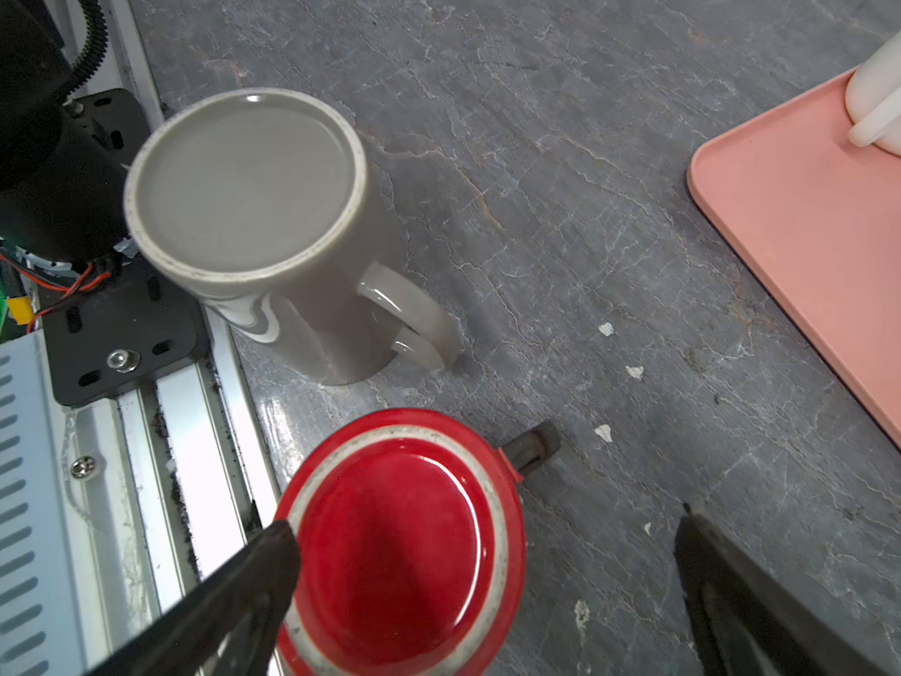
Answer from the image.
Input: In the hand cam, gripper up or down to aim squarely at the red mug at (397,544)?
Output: down
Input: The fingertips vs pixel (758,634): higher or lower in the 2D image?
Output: higher
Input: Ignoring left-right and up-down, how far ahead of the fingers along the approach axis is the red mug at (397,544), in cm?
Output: 1.7
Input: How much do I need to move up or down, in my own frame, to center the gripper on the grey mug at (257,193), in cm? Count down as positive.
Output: -6.7
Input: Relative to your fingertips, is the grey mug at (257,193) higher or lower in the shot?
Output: higher
